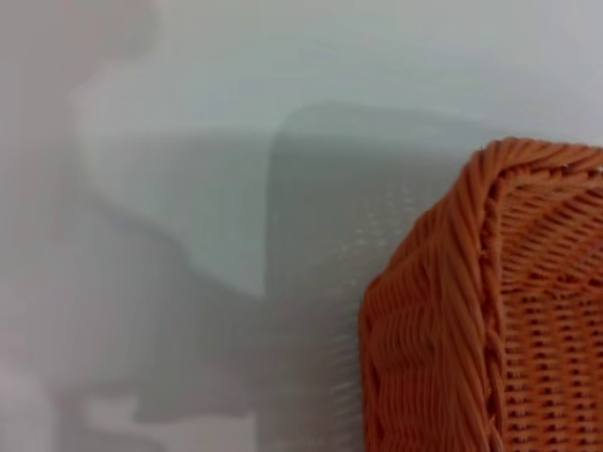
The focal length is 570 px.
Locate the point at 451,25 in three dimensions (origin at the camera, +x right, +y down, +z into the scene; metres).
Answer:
(0.087, -0.113, 0.322)

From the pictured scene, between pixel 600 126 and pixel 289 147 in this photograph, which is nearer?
pixel 289 147

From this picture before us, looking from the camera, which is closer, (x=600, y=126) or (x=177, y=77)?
(x=177, y=77)

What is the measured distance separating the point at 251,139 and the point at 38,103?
0.088 m

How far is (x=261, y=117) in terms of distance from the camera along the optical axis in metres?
0.265

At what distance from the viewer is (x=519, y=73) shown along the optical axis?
0.341 metres

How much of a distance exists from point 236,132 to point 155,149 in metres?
0.038

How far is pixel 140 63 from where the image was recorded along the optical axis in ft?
0.800

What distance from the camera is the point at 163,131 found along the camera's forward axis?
0.244m

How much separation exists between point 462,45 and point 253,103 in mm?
135

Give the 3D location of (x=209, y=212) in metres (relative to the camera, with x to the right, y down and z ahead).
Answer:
(-0.037, -0.007, 0.246)

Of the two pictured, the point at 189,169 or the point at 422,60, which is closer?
the point at 189,169

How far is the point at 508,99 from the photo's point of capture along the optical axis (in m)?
0.334

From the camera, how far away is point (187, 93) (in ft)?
0.824

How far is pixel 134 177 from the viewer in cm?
23.6

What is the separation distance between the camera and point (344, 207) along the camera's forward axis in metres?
0.274

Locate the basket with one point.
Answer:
[490, 311]

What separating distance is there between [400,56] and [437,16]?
0.037 meters
